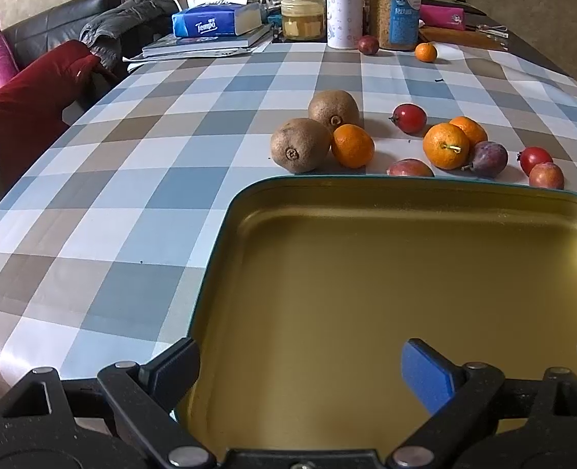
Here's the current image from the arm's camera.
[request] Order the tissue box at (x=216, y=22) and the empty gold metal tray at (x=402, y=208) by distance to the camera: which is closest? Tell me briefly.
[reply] Closer: the empty gold metal tray
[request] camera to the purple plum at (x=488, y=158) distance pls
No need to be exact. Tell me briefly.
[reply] Somewhere near 31 centimetres.
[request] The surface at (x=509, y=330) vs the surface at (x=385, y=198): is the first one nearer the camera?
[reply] Yes
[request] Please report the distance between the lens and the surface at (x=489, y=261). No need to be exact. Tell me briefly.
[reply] Somewhere near 25 centimetres.
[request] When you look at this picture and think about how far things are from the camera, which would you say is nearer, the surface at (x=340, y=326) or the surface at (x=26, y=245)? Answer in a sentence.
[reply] The surface at (x=340, y=326) is nearer.
